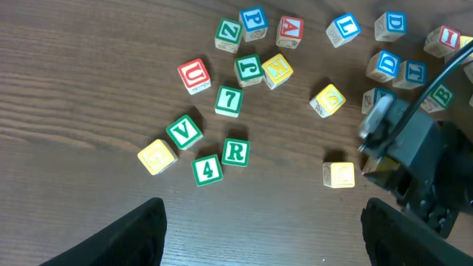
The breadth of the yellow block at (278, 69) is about 3.0 centimetres.
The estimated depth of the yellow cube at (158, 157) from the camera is 29.8 centimetres.
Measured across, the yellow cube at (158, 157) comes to 3.3 centimetres.
